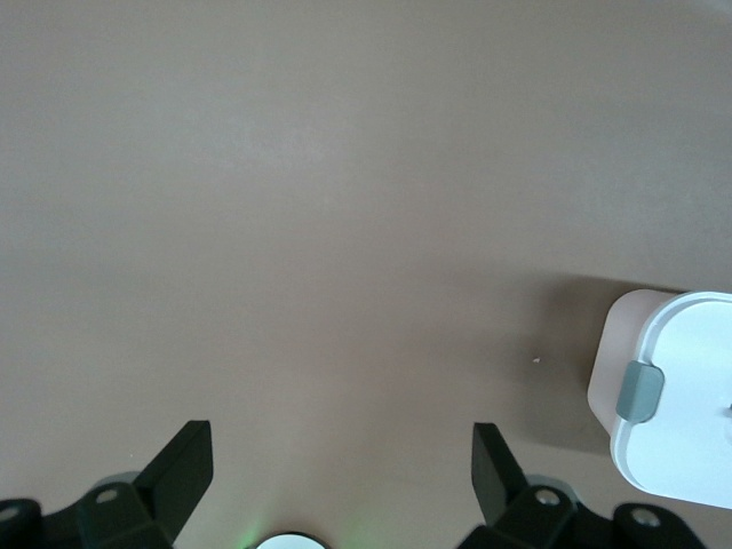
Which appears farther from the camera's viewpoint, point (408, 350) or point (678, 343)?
point (408, 350)

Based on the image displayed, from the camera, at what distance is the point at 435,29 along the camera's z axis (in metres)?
0.559

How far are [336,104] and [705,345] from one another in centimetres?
51.0

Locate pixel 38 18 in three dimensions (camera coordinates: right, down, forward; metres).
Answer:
(-0.437, -0.344, 0.582)

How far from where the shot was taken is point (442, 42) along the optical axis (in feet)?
1.842

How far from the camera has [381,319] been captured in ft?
2.054

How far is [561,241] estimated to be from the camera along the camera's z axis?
59.6 centimetres

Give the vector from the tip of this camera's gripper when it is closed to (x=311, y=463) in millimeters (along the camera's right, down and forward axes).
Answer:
(-77, 217, 504)

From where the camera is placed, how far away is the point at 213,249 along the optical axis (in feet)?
2.038

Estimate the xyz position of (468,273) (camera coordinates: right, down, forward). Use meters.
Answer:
(0.136, -0.008, 0.609)

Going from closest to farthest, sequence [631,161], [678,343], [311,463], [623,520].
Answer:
[623,520] → [678,343] → [631,161] → [311,463]

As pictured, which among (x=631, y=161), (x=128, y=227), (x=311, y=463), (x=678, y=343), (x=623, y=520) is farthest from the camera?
(x=311, y=463)

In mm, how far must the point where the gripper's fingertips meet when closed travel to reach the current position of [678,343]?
445

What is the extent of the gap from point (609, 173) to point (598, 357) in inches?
9.65

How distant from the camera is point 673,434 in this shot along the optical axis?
1.562 feet

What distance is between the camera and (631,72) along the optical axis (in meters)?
0.556

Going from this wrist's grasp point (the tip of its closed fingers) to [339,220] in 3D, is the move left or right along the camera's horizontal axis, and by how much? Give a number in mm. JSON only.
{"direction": "left", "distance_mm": 31}

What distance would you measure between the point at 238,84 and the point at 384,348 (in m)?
0.409

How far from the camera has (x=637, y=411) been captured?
465 millimetres

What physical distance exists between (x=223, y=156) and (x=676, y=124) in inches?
23.39

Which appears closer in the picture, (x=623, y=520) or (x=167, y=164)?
(x=623, y=520)

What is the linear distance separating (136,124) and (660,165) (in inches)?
27.54

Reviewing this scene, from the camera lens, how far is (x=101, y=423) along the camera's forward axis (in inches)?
26.59

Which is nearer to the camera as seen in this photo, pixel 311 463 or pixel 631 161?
pixel 631 161

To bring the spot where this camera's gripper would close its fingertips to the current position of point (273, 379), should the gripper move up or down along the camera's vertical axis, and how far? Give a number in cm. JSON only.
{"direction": "down", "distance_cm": 8.4}

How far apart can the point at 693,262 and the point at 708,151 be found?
14.4 centimetres

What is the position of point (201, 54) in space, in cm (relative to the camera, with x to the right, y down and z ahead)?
(-22.1, -29.6, 57.9)
